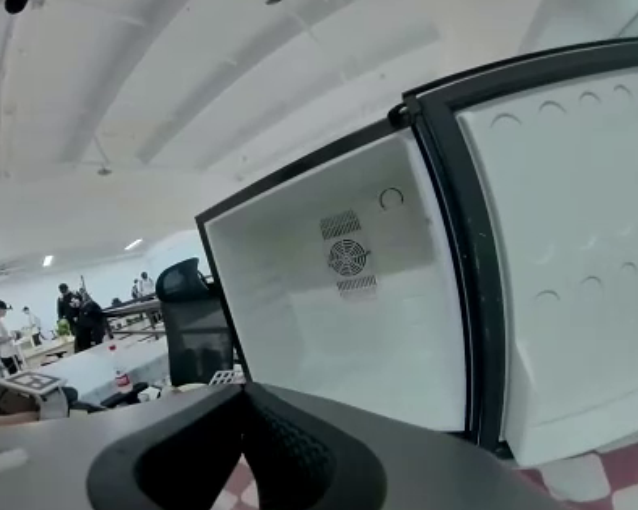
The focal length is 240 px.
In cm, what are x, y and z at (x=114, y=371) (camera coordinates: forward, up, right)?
(85.8, -59.5, -99.0)

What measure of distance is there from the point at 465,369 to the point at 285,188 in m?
0.374

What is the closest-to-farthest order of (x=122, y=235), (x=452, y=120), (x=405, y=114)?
1. (x=452, y=120)
2. (x=405, y=114)
3. (x=122, y=235)

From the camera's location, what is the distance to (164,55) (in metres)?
2.182

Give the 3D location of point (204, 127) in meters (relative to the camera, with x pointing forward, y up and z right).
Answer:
(3.909, 2.423, -1.970)

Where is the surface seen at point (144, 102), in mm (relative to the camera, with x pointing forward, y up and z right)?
(2687, 2344, -2387)

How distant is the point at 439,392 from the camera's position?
43.8 cm

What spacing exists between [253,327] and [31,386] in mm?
429

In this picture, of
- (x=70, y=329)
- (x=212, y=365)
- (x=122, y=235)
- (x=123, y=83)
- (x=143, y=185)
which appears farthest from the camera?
(x=143, y=185)

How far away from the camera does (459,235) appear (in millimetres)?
272

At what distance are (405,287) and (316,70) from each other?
4.314 metres

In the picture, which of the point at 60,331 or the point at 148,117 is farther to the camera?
the point at 148,117

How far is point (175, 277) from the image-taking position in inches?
41.82

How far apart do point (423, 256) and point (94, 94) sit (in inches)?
159.07

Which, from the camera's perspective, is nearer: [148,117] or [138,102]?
[138,102]

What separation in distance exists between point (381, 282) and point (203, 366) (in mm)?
908

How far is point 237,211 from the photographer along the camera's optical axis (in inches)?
17.31

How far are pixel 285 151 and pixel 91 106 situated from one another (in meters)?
3.919

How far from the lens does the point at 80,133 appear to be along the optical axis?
2419 mm

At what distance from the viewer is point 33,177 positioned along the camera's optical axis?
7.072ft

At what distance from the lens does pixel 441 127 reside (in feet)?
0.817

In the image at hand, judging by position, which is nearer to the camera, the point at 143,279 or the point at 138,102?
the point at 138,102

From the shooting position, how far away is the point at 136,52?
185.3 cm
